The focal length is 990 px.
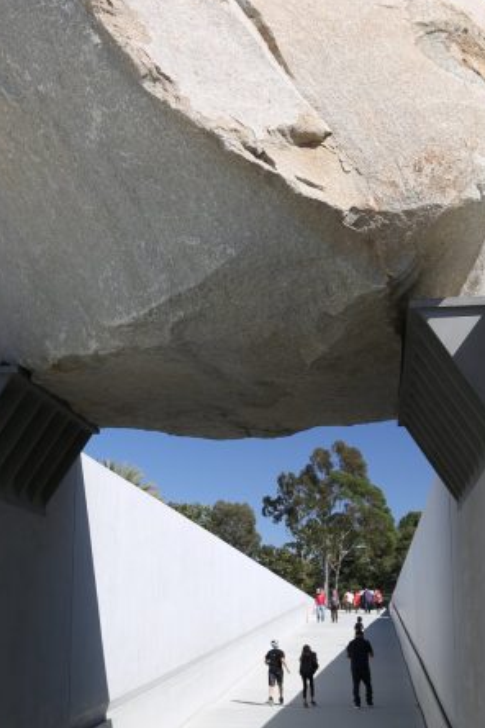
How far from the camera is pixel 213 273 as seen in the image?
6042 millimetres

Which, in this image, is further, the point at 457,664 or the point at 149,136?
the point at 457,664

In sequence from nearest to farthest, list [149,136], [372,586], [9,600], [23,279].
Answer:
1. [149,136]
2. [23,279]
3. [9,600]
4. [372,586]

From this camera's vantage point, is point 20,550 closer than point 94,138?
No

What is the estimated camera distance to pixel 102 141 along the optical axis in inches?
228

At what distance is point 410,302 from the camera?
6.37 meters

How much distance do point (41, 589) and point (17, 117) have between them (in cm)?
516

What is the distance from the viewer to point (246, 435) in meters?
9.57

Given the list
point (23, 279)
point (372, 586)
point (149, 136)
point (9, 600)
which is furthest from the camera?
point (372, 586)

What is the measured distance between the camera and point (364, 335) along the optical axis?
695 cm

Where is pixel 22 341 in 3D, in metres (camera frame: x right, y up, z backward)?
(-1.61, 0.16, -7.14)

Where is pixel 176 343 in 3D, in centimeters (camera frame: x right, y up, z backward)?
(-45, 14, -669)

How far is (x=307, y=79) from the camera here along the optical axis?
19.1ft

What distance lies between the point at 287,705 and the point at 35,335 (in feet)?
45.1

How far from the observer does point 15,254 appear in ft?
22.0

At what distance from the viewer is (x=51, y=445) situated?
8965 mm

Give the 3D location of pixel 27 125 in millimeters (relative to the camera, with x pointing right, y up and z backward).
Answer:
(-1304, 1440, -5965)

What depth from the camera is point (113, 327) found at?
21.5ft

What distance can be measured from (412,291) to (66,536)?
213 inches

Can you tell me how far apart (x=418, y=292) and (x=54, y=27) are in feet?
9.09

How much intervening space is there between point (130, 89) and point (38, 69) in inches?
24.5

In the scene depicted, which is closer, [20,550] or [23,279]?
[23,279]

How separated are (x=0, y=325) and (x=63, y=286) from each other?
83 centimetres
